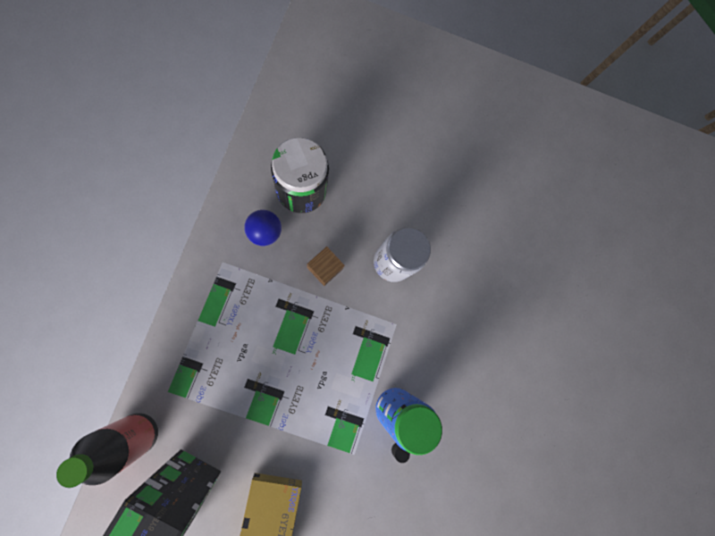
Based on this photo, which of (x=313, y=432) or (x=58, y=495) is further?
(x=58, y=495)

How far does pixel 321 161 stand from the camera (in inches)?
22.16

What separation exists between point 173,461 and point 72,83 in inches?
53.51

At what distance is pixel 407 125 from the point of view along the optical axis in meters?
0.709

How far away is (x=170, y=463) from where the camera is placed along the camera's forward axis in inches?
20.72

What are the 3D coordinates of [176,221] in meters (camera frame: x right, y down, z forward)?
(-0.584, -0.151, 1.284)

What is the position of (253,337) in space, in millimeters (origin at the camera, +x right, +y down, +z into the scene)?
(-162, 108, 620)

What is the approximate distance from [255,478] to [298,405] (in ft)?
0.375

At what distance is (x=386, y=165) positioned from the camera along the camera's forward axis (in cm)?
69.2

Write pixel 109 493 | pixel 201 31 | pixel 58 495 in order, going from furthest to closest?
pixel 201 31
pixel 58 495
pixel 109 493

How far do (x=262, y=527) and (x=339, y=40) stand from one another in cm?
79.7

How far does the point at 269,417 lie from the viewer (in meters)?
0.604

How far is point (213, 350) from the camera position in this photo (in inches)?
24.00

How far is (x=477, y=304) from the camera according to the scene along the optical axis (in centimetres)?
67.1

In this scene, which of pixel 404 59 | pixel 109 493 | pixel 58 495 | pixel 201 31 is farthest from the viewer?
pixel 201 31

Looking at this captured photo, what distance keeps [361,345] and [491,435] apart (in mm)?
254

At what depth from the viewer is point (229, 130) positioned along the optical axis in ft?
4.437

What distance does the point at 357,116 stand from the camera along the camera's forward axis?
0.700m

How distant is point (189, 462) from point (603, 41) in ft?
6.532

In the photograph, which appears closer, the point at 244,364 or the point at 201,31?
the point at 244,364

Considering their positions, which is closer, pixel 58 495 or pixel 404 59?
pixel 404 59

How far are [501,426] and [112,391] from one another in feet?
3.638

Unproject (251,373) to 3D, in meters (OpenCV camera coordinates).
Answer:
(-0.163, 0.163, 0.611)
